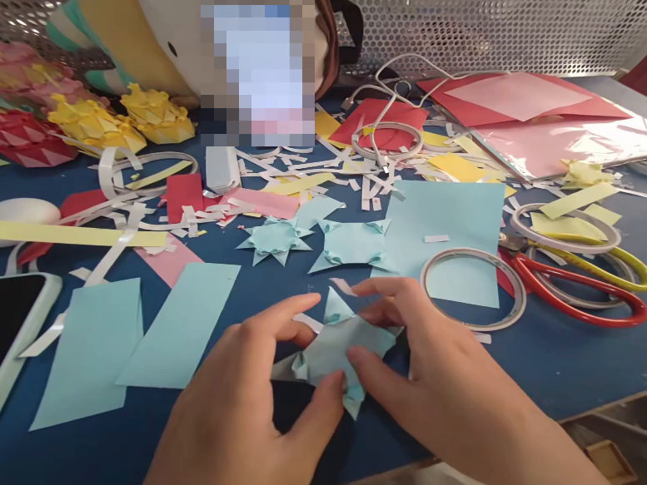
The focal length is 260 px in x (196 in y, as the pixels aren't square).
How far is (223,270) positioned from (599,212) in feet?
1.256

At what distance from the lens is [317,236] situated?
247mm

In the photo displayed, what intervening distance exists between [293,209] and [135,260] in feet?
0.465

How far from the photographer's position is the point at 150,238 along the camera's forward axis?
0.259 metres

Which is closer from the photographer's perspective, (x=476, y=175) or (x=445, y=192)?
(x=445, y=192)

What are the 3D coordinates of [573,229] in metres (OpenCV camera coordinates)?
(0.251, -0.016, 0.227)

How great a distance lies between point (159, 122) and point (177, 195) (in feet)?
0.415

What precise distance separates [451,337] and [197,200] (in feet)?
0.878

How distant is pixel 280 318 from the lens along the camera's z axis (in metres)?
0.130

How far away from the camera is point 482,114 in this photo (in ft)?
1.075

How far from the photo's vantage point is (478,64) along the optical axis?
1.290ft

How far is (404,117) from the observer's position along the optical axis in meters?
0.344

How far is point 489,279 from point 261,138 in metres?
0.307

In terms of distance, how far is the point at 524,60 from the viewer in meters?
0.387

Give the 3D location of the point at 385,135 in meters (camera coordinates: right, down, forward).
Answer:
(0.082, -0.185, 0.321)

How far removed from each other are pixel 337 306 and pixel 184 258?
0.492ft

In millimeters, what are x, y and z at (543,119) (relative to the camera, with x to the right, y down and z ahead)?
(319, -237, 317)

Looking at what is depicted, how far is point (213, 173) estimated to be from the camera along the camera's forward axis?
28.0cm

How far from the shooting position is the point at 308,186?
27.9 centimetres
